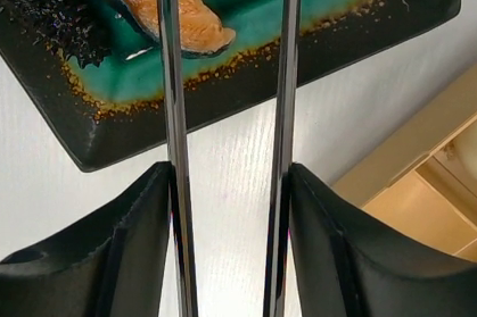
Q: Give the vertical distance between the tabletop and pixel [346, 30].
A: 0.018 m
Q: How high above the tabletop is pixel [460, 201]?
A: 0.000 m
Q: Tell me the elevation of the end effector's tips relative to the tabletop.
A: 0.096 m
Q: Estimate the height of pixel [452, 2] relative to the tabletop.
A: 0.023 m
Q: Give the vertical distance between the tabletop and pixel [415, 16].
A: 0.021 m
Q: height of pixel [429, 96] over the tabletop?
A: 0.000 m
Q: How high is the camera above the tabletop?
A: 0.227 m
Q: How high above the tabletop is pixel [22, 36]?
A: 0.018 m
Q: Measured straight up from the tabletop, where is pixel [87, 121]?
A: 0.017 m
